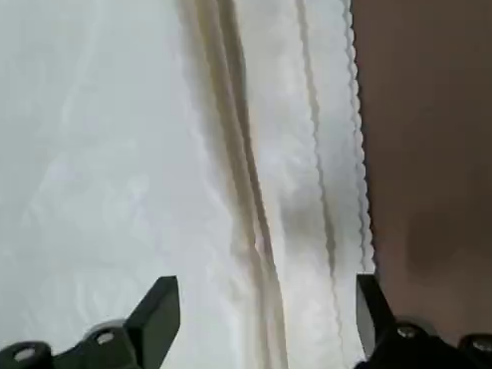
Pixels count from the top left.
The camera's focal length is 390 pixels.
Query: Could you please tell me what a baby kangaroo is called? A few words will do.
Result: It's called a joey.
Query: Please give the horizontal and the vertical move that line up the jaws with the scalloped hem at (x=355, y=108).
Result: Right: 36 mm, up: 71 mm
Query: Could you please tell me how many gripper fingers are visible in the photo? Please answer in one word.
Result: Two
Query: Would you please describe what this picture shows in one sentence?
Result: A dark two-fingered gripper is positioned over creased white fabric with a wavy edge, lying beside a plain brown surface.
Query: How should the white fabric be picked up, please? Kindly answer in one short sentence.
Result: Pinch a raised fold gently between the fingers and lift it slowly to avoid snagging the cloth.
